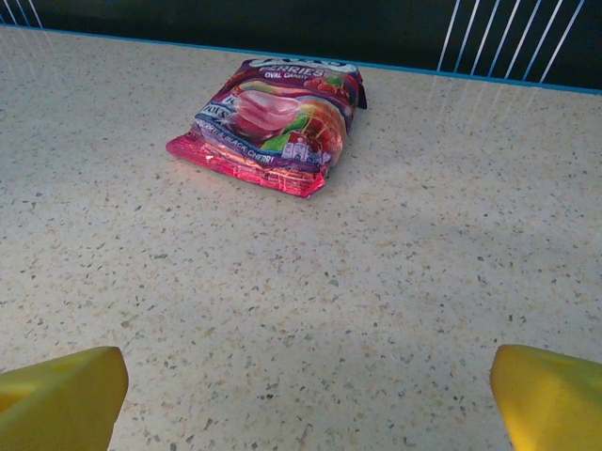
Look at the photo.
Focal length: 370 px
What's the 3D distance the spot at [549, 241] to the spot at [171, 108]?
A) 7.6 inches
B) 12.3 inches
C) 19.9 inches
B) 12.3 inches
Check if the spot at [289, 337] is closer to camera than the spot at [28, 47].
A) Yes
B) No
A) Yes
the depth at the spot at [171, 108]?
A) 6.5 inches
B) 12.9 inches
B) 12.9 inches
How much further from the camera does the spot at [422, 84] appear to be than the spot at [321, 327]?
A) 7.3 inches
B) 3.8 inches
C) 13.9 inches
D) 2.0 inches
A) 7.3 inches
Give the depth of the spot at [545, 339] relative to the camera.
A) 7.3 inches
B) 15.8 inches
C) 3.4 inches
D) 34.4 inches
A) 7.3 inches
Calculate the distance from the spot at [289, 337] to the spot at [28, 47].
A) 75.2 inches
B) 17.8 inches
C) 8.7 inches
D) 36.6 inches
B) 17.8 inches
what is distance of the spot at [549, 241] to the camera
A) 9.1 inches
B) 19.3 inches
A) 9.1 inches
